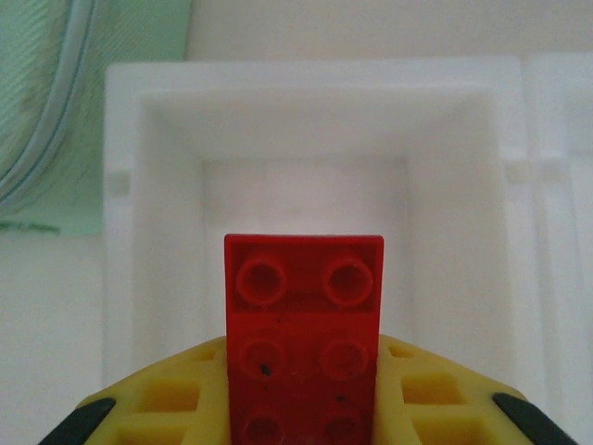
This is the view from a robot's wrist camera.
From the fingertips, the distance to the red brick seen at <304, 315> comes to 3.0 cm.
